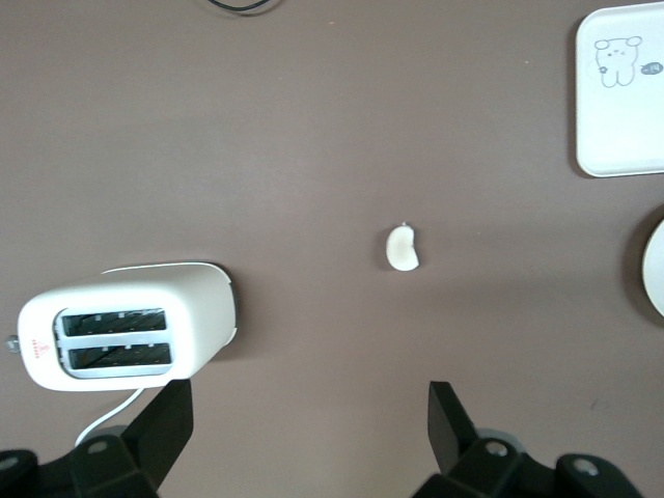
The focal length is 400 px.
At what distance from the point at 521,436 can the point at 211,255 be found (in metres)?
0.556

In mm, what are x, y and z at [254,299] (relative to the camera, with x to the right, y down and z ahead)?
(-124, 71, 621)

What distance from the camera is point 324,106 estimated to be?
581 millimetres

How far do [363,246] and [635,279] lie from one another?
0.400 metres

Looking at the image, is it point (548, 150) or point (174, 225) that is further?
point (174, 225)

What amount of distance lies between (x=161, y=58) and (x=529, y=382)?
2.409ft

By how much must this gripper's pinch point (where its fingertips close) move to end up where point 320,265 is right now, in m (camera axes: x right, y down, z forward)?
(-0.013, -0.045, 0.444)

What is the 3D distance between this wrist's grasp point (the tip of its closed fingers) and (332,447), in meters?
0.539

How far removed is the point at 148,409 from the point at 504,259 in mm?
559

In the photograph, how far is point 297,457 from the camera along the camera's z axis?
25.48 inches

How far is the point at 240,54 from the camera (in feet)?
1.900

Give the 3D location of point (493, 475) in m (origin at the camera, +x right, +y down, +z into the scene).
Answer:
(0.037, 0.053, 0.095)

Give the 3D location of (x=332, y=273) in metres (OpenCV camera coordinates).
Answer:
(-0.004, 0.030, 0.609)

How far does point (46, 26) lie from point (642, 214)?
91.2 cm

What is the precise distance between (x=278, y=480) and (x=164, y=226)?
0.449 m

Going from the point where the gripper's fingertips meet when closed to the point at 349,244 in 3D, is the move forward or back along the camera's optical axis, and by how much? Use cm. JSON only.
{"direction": "forward", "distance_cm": 43.8}

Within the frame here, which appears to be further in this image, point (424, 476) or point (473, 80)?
point (424, 476)

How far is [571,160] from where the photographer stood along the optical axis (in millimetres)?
568

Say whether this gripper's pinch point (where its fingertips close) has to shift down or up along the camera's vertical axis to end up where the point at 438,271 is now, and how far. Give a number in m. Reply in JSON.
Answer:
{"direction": "up", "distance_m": 0.036}

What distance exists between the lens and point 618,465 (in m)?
0.616

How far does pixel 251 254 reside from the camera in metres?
0.613

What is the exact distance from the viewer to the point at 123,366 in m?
0.487

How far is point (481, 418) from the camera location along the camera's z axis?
62.1 centimetres

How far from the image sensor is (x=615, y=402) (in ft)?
1.984
